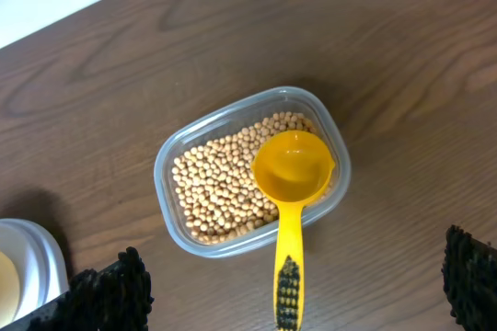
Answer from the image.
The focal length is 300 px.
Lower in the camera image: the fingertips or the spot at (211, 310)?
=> the spot at (211, 310)
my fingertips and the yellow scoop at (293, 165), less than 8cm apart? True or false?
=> false
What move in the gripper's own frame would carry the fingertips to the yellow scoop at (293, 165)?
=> right by 0.6cm / down by 3.8cm / forward by 16.6cm
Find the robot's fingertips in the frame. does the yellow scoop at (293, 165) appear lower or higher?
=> higher
